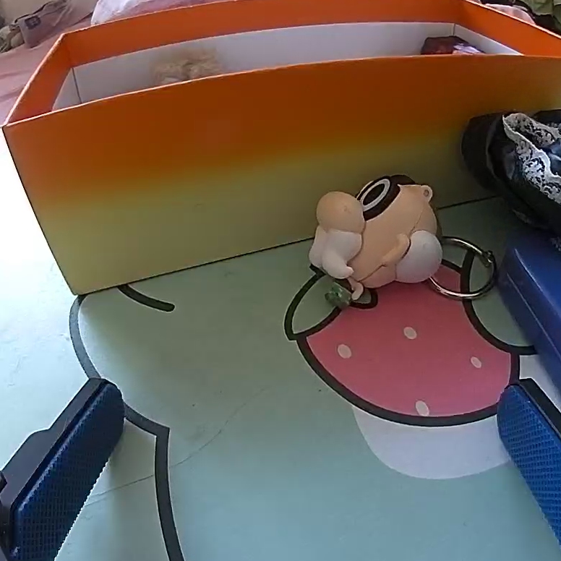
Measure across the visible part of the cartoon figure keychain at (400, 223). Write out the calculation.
Physical size ≈ 2.9 cm
Endpoints: (398, 174), (403, 281)
Size in pixels = √((403 - 398)² + (281 - 174)²) = 107 px
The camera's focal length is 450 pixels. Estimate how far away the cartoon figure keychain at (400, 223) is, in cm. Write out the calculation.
Distance from the camera = focal length · physical size / size in pixels = 450 · 2.9 / 107 = 12.2 cm
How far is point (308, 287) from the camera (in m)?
0.128
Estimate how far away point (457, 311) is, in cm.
12.1
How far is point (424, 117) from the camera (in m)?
0.123
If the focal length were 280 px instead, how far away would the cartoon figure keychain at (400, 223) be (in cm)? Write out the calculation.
Distance from the camera = focal length · physical size / size in pixels = 280 · 2.9 / 107 = 7.6 cm
